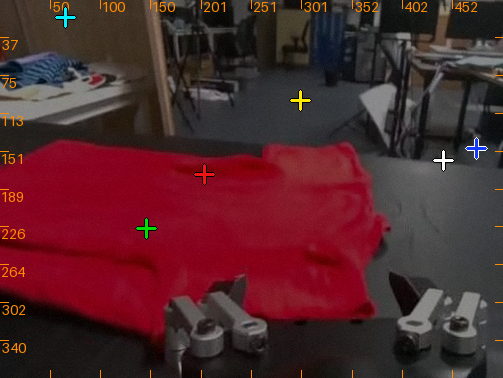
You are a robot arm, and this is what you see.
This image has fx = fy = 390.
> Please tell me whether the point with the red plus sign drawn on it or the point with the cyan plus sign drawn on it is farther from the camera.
the point with the cyan plus sign drawn on it
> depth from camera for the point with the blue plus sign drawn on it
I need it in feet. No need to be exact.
10 ft
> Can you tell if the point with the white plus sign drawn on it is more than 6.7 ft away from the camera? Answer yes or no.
yes
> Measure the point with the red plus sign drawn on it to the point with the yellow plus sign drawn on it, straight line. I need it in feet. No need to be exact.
14 ft
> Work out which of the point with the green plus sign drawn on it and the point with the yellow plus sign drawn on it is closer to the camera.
the point with the green plus sign drawn on it
